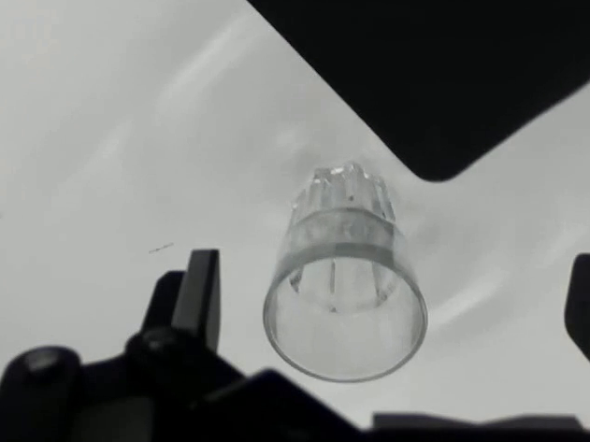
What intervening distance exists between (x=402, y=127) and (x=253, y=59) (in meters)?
0.10

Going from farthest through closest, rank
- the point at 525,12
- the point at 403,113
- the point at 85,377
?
1. the point at 403,113
2. the point at 525,12
3. the point at 85,377

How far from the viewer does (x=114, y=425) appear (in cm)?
10.7

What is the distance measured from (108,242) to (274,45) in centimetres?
18.0

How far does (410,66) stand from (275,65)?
7.7cm

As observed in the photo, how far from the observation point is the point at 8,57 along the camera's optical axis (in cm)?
37.6

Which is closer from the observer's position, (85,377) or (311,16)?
(85,377)

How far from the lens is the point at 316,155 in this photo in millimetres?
394

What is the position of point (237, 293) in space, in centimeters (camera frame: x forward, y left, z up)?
(45.1, 4.0, -5.1)

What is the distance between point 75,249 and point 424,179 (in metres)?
0.24

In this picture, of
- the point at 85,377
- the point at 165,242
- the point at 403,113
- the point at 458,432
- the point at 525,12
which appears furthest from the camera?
the point at 165,242

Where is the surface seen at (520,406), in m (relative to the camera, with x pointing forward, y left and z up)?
(0.484, -0.164, -0.136)

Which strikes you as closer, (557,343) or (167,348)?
(167,348)

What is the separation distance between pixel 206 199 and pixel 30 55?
13.8 centimetres

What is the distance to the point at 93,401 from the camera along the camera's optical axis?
0.341ft

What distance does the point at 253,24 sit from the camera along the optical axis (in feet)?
1.17

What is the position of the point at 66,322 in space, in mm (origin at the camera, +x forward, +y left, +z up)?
(474, 171, -76)

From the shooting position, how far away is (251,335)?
18.42 inches

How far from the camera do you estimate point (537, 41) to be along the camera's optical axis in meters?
0.35

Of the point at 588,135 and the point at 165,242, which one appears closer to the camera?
the point at 588,135

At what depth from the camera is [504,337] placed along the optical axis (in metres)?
0.45

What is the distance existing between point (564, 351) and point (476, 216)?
0.13 metres

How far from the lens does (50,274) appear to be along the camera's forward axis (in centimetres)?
45.3
